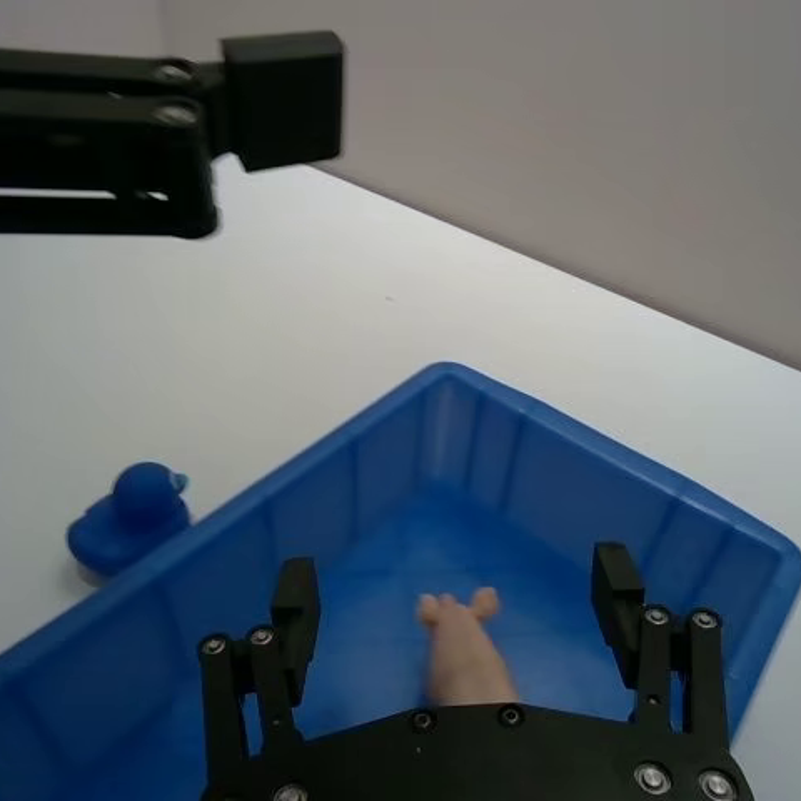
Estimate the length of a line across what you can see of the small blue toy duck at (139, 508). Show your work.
Real size ≈ 5.7 cm
Edges: (72, 555), (186, 477)
Size in the image = sqrt((186 - 72)^2 + (555 - 477)^2) = 138 px
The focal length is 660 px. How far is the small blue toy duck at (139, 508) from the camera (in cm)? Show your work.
Distance = focal length * real size / size in the image = 660 * 5.7 / 138 = 27.3 cm
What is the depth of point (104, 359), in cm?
41.4
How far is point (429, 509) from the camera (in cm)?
33.5
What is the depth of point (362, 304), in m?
0.483
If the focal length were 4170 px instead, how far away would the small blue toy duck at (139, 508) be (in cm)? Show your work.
Distance = focal length * real size / size in the image = 4170 * 5.7 / 138 = 172.2 cm
